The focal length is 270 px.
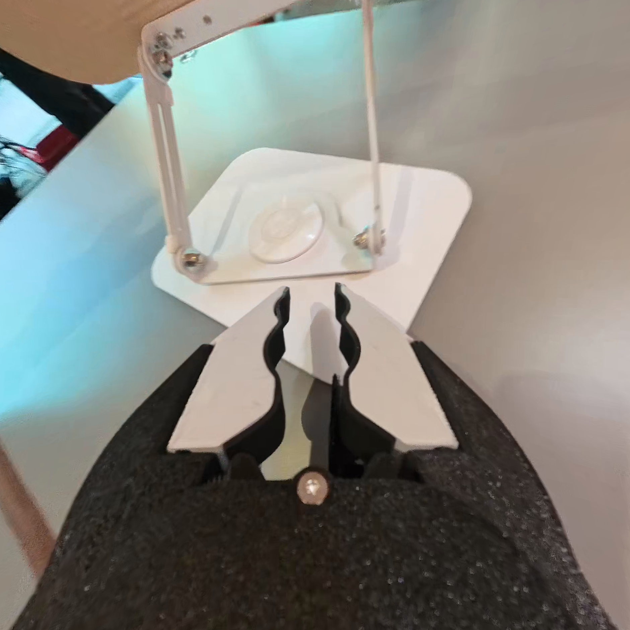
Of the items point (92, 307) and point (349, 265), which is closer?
point (349, 265)

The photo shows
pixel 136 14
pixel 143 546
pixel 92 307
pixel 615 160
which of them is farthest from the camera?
pixel 92 307

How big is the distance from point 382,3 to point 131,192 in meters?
2.47

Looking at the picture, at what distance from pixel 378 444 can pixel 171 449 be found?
0.05 metres

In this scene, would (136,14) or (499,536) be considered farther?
(136,14)

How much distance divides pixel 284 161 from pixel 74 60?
0.15 meters

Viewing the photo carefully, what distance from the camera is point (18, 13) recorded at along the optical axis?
4.80 inches

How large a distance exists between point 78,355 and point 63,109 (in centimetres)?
181.4

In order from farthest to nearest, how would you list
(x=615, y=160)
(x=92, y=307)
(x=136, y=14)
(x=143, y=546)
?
(x=92, y=307) → (x=615, y=160) → (x=136, y=14) → (x=143, y=546)

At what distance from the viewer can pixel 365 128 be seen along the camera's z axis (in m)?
0.24

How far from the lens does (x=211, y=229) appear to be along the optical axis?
0.796 feet

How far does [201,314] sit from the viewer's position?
208 millimetres

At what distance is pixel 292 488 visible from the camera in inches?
2.02

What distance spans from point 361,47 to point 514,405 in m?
0.38

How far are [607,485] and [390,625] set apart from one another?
0.431 ft

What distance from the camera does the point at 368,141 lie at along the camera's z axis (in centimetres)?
23.2

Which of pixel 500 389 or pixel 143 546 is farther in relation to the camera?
pixel 500 389

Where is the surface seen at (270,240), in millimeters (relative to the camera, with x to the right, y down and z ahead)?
(-35, -58, 208)

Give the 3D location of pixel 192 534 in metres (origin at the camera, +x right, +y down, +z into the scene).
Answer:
(-0.021, 0.037, 0.046)

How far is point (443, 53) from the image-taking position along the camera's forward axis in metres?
0.25

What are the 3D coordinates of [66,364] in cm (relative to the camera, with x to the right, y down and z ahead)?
(-21.2, 4.1, 22.9)

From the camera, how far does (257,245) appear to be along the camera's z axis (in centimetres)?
21.0

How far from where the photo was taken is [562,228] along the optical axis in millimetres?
154
